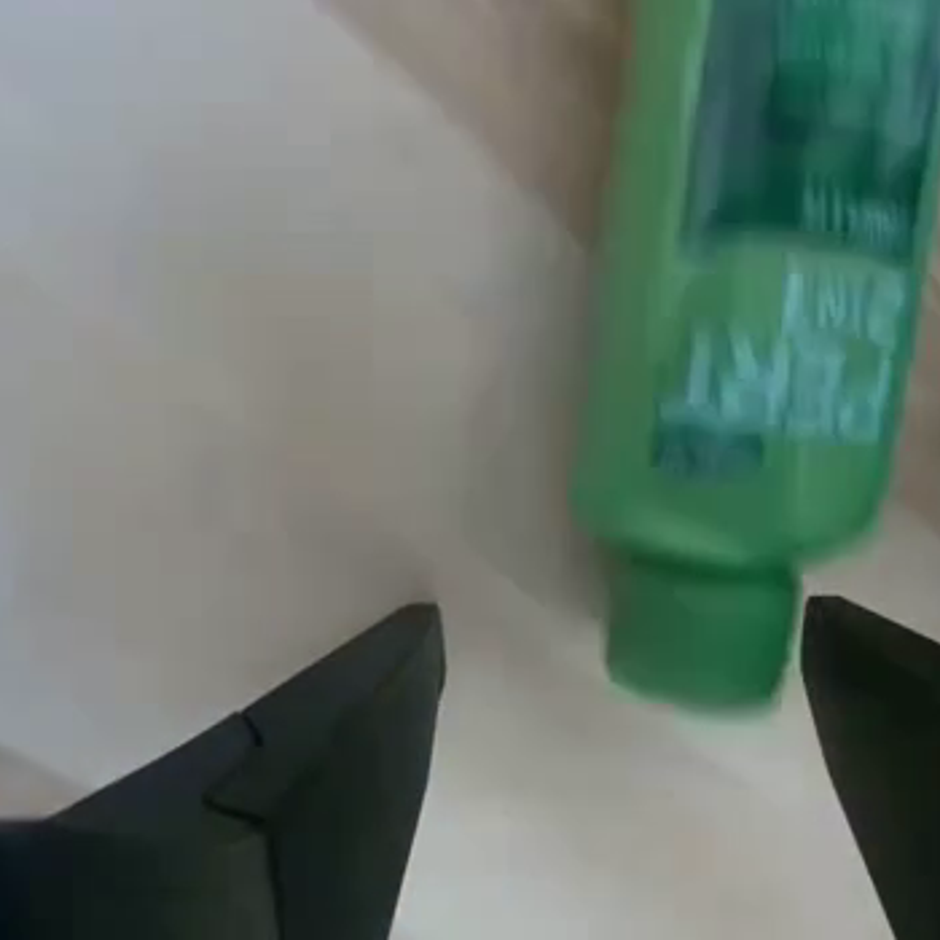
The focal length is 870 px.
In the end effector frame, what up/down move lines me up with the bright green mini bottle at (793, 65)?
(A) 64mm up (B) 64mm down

(A)

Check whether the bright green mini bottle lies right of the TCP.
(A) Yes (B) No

(A)

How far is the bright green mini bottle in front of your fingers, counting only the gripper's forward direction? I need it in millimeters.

5mm.

